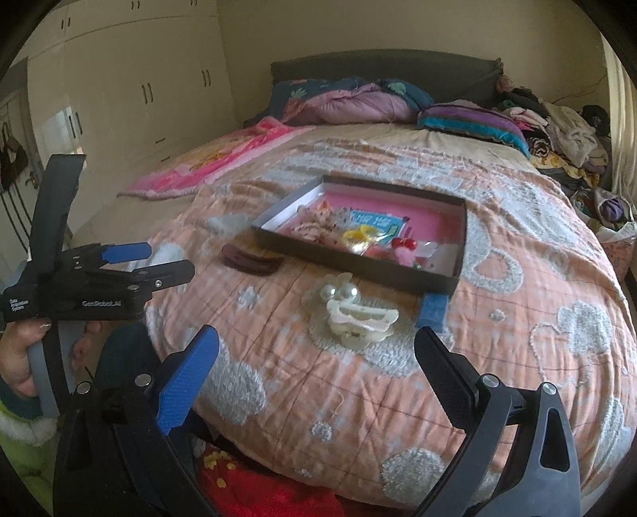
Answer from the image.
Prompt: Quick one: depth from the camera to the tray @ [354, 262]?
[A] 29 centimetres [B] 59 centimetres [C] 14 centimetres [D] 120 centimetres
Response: A

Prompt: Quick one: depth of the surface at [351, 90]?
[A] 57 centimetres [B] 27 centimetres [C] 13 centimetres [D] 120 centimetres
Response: D

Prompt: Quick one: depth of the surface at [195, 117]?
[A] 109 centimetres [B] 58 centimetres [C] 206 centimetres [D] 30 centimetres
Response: C

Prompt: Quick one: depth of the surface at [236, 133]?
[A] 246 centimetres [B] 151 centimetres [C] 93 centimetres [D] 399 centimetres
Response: B

